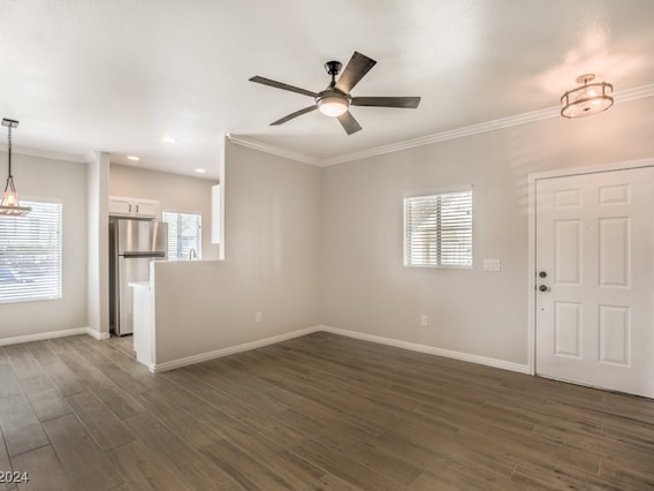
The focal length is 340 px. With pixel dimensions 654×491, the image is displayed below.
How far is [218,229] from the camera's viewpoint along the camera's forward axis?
4.68 m

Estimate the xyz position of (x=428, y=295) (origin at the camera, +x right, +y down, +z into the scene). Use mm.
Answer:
(1359, 665, 4477)

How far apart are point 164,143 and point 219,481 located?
4329mm

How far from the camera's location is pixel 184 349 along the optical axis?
4111 mm

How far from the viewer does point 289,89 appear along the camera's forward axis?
2.34 metres

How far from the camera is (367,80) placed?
9.53 ft

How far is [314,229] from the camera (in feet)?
18.9

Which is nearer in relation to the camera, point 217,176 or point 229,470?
point 229,470

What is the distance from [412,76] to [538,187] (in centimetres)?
192

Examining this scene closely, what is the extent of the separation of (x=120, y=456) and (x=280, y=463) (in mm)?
1082

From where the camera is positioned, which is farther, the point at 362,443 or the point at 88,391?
the point at 88,391

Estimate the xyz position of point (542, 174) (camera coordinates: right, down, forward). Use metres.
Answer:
(2.32, -0.76, 3.60)

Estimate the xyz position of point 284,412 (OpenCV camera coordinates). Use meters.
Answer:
(-0.36, 1.42, 2.90)

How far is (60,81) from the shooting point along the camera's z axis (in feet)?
9.73

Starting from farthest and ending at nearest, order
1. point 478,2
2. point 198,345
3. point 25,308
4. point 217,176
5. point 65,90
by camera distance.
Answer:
point 217,176, point 25,308, point 198,345, point 65,90, point 478,2

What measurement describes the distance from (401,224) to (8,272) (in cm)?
570

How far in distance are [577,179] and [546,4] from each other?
202 cm

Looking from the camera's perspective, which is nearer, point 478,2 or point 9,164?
point 478,2

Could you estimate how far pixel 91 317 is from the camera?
550 cm

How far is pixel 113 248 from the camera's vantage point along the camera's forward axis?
5645mm

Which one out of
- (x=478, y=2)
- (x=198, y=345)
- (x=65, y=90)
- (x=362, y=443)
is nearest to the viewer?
(x=478, y=2)

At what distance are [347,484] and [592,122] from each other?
12.8 ft

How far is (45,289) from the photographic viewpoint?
17.3ft
